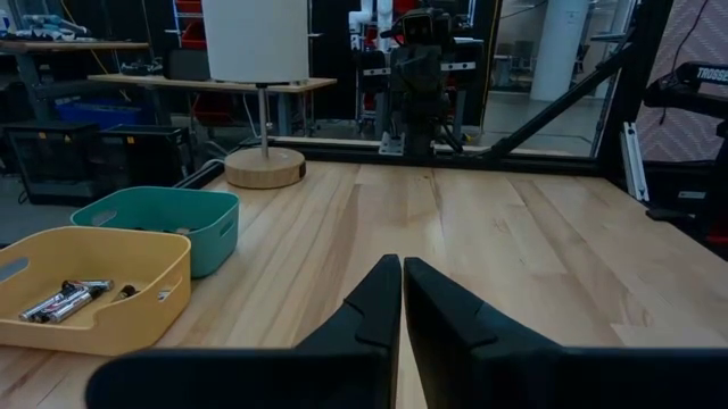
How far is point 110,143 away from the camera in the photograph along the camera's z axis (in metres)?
2.21

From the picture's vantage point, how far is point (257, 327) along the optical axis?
1.058ft

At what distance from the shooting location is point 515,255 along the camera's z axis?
0.44 meters

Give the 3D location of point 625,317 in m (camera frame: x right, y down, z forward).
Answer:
(0.244, 0.104, 0.344)

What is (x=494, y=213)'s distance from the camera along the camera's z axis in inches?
21.66

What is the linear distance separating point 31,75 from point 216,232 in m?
3.43

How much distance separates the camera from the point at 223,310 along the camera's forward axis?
1.115 ft

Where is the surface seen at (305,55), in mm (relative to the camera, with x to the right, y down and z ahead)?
(-97, -243, 584)

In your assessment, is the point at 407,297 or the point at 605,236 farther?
the point at 605,236

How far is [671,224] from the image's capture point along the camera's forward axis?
0.53 m

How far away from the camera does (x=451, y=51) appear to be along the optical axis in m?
0.53

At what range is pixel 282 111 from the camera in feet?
9.15

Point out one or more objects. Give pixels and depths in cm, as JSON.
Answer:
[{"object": "yellow tray", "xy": [92, 285], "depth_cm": 34.5}]

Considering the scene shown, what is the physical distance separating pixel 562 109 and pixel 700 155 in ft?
2.48

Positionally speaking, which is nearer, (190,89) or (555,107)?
(555,107)

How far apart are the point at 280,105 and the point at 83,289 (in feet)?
8.52

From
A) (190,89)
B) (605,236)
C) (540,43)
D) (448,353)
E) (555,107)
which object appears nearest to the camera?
(448,353)

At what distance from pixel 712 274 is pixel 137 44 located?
12.499 feet
